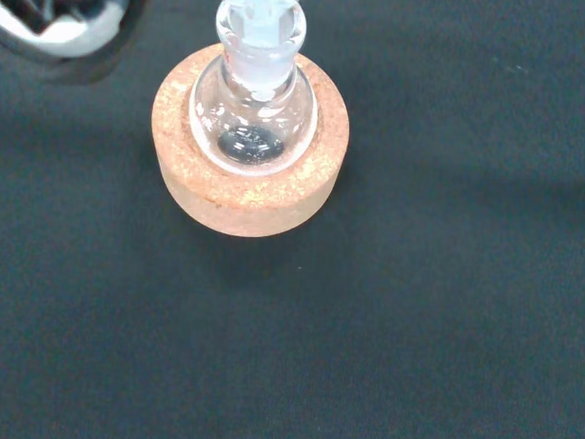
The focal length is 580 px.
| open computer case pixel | Open computer case not visible |
| the spot at pixel (x=339, y=67) depth estimate | 28.1 cm |
| pixel of the small round flask | (x=255, y=113) |
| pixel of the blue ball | No blue ball visible |
| sensor-to-spot at pixel (x=343, y=87) distance | 27.7 cm |
